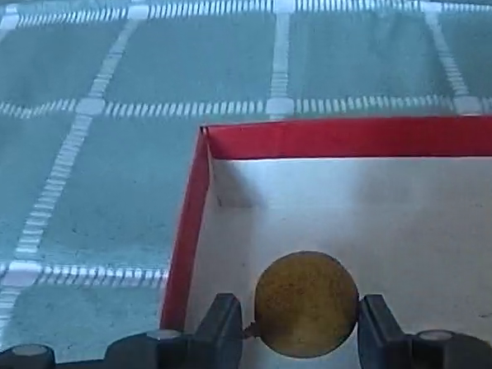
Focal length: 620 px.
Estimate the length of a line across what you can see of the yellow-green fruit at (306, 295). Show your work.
Physical size ≈ 2.9 cm
Edge pixels: (297, 358), (314, 252)
Size in pixels = √((314 - 297)² + (358 - 252)²) = 107 px
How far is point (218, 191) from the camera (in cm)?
21.6
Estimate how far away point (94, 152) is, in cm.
25.5
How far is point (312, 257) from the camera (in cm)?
16.2
